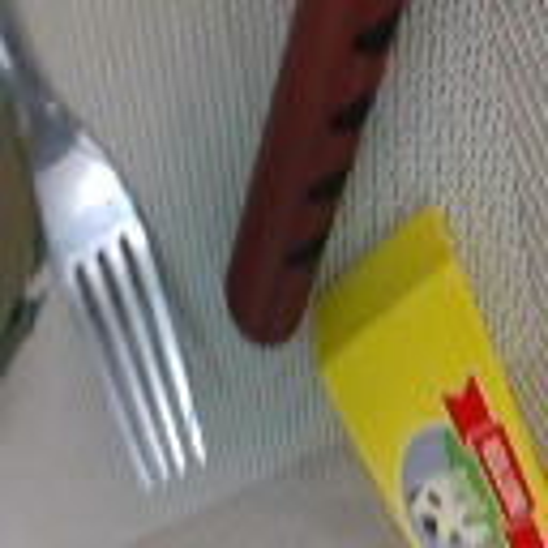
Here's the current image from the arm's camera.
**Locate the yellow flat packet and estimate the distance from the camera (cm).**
(430, 408), 12.3 centimeters

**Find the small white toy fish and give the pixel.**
I can't see the small white toy fish here.

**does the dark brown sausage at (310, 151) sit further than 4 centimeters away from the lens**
yes

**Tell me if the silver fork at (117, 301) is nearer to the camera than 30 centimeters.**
yes

